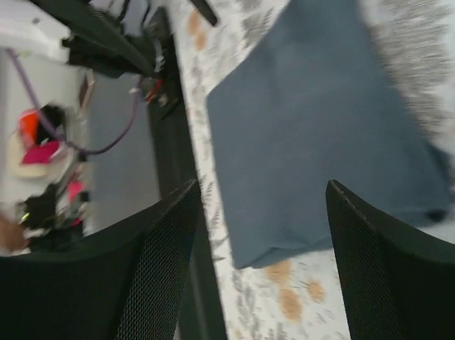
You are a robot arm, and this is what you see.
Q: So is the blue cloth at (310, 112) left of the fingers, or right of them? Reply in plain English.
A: Aligning the TCP with the blue cloth at (310, 112) requires a shift to the right.
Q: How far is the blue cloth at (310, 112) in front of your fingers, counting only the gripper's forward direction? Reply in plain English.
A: Looking down the gripper's axis, the fingertips are behind the blue cloth at (310, 112) by 12.0 centimetres.
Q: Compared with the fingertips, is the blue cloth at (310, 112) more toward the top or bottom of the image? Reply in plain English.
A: The blue cloth at (310, 112) is nearer the top of the image than the fingertips.
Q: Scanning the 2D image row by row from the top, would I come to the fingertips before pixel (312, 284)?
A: Yes.
